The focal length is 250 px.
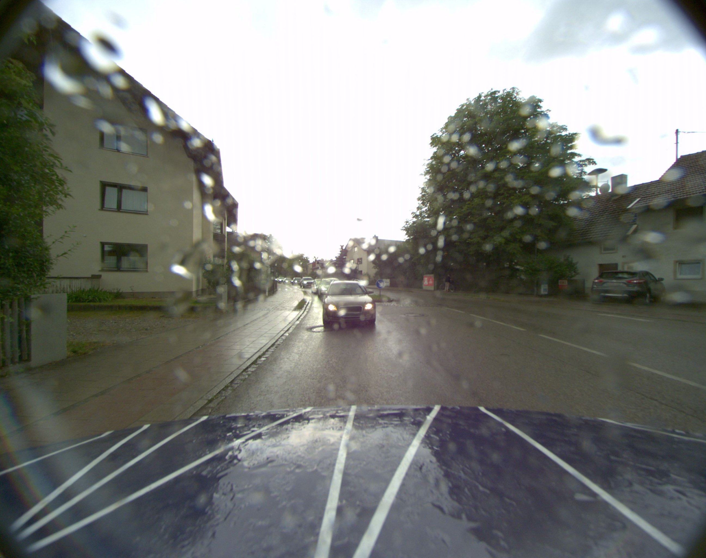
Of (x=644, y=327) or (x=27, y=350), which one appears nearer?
(x=27, y=350)

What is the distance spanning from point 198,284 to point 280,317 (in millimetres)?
8728

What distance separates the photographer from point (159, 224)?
12794 millimetres

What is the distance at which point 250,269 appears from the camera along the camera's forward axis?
772 inches

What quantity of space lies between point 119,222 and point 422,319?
1497 cm

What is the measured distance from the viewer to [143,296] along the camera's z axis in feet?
41.3

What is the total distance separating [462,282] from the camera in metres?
21.3

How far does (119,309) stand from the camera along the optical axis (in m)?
9.17

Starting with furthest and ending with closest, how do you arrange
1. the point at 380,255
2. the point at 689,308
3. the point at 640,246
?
the point at 380,255
the point at 640,246
the point at 689,308

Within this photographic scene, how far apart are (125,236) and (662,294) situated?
2687cm

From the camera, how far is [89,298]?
32.2 ft

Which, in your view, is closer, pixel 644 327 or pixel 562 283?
pixel 644 327

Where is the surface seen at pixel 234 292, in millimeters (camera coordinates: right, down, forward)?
(-5627, 484, 11591)

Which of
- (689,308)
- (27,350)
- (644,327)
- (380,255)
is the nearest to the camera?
(27,350)

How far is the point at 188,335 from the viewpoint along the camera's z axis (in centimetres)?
700

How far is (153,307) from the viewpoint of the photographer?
386 inches

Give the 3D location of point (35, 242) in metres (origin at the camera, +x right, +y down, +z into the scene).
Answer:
(-5.25, -0.65, 4.08)

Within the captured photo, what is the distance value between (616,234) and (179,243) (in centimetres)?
2520

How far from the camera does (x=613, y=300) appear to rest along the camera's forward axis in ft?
38.7

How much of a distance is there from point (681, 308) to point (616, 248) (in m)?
5.61

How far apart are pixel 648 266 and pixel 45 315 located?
23.9 metres

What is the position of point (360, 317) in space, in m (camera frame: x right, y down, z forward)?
(0.19, 1.05, 7.41)

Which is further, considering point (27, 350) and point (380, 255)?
point (380, 255)
